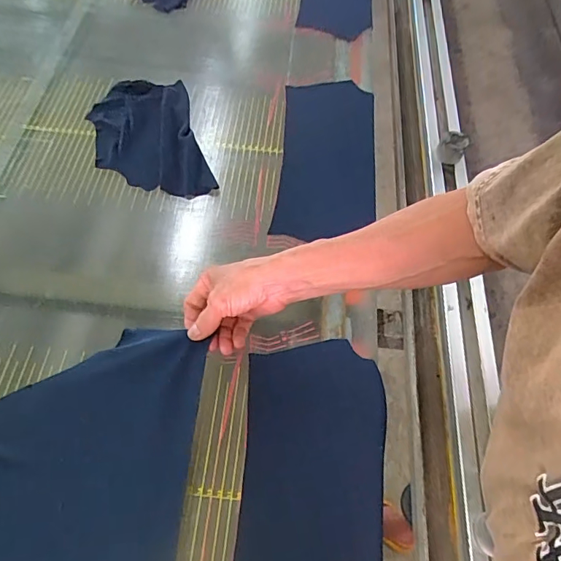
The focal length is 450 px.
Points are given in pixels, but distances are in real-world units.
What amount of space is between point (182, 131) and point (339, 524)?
583 millimetres

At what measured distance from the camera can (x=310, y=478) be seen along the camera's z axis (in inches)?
18.59

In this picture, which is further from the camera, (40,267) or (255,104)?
(255,104)

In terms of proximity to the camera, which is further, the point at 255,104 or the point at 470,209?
the point at 255,104

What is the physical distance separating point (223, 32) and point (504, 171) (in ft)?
2.37

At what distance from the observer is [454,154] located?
2.127ft

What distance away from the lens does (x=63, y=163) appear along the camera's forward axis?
67.9cm

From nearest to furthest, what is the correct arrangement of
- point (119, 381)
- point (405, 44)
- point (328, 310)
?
point (119, 381) → point (328, 310) → point (405, 44)

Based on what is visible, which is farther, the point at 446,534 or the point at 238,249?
the point at 238,249

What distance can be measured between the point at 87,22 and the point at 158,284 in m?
0.62

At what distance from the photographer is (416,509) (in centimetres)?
45.2

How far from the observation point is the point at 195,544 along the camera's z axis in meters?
0.41

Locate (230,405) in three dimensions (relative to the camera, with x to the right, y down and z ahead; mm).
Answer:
(-55, 141, 489)

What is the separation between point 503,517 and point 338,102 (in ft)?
2.16

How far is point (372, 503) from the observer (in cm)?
45.3

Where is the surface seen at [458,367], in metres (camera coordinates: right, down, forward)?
(0.199, 0.100, 0.507)

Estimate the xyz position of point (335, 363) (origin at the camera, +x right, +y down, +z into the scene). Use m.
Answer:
(0.063, 0.098, 0.516)

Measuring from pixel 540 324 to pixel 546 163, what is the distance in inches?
4.47

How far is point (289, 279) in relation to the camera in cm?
45.0

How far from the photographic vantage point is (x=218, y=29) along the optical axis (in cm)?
91.6

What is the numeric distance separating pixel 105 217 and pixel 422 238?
43.0 cm

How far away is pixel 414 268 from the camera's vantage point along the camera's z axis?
43.3 centimetres

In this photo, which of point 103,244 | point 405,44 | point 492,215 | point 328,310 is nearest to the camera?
point 492,215
